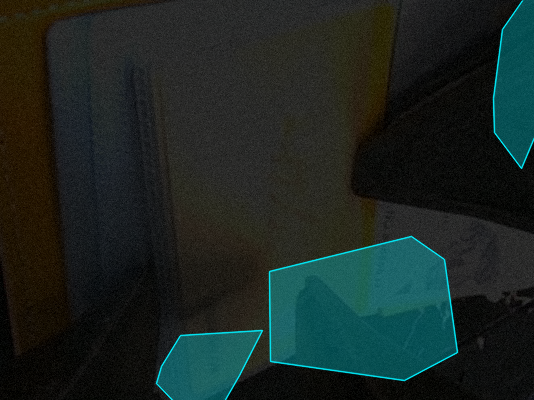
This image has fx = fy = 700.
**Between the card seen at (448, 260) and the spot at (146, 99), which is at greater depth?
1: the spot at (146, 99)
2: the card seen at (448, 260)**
2

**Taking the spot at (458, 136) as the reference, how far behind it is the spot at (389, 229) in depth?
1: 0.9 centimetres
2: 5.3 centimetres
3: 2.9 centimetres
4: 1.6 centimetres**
3

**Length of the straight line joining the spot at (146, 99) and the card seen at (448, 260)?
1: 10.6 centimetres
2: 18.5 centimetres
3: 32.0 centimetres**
1

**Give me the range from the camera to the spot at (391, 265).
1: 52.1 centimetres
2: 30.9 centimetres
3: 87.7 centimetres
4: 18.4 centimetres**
4

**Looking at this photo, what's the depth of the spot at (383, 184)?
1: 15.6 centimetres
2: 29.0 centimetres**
1

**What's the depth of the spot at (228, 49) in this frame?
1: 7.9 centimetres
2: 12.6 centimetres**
2

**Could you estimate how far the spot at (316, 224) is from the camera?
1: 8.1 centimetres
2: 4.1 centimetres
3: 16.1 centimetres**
3

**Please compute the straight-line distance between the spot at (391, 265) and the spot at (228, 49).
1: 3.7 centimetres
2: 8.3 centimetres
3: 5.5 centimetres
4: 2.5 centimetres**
2

